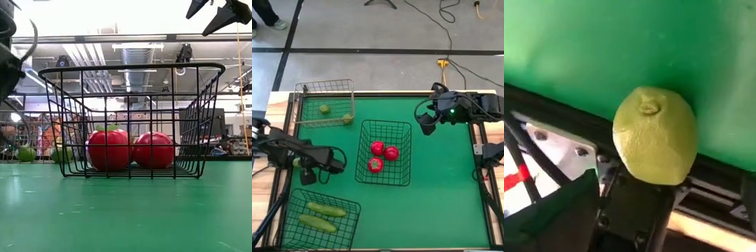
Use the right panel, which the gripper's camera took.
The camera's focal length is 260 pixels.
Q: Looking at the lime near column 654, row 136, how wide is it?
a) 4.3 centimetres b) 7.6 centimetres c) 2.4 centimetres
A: a) 4.3 centimetres
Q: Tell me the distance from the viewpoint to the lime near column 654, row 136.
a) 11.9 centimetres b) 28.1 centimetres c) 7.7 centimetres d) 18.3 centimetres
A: a) 11.9 centimetres
